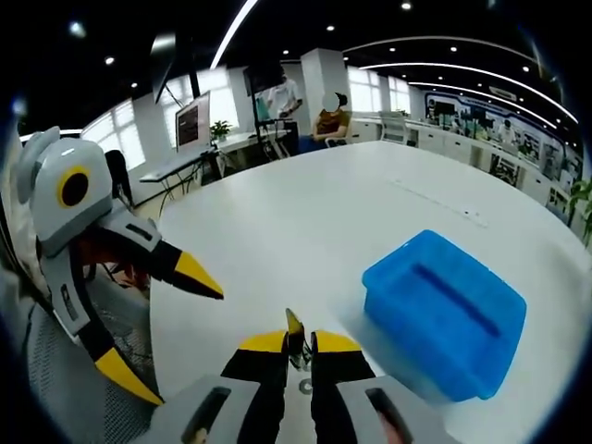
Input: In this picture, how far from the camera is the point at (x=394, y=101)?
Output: About 4110 mm.
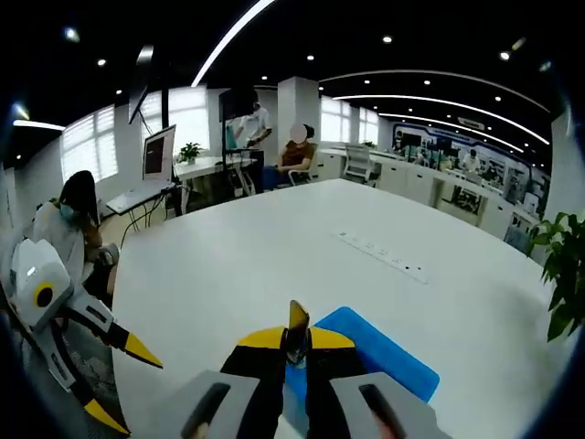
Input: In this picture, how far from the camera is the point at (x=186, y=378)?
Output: About 169 mm.
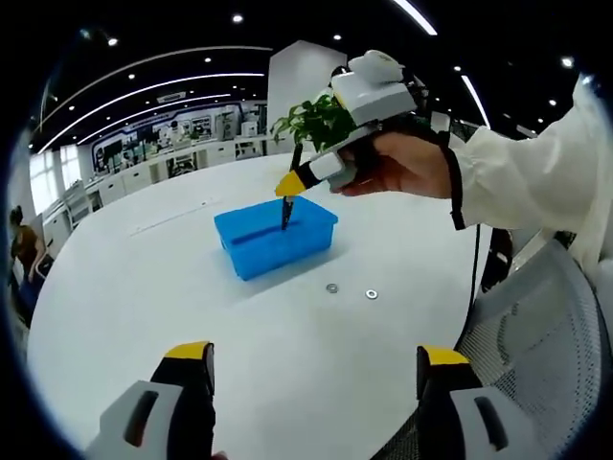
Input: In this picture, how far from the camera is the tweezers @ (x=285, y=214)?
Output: About 252 mm.
